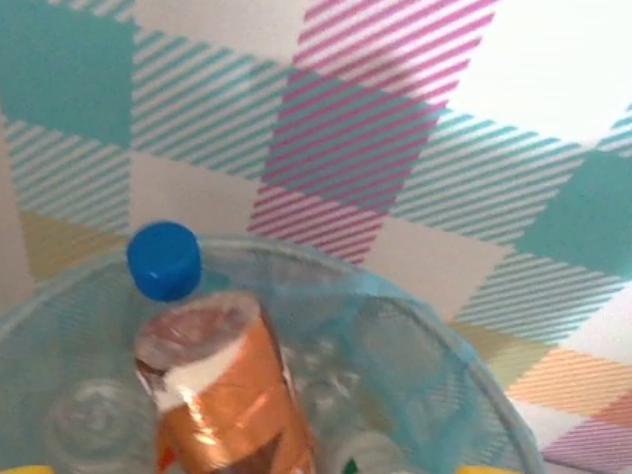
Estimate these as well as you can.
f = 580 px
Q: Distance from camera to the spot at pixel (x=45, y=145): does it exceed 30 cm?
A: yes
Q: how far away is the spot at pixel (x=285, y=184) from the camera in this shot
Answer in cm. Tell me briefly.
A: Somewhere near 38.0 cm.
Q: the depth at the spot at pixel (x=44, y=158) (cm)? Answer in a sentence.
A: The camera is 38.1 cm from the spot at pixel (x=44, y=158).
Q: Which is more close to camera, the spot at pixel (x=488, y=146) or the spot at pixel (x=76, y=344)? Answer in a sentence.
A: The spot at pixel (x=76, y=344) is closer to the camera.
Q: How far is the spot at pixel (x=456, y=269) from me, looking through this camera (cm)? Answer in a sentence.
A: I'd say 42.3 cm.
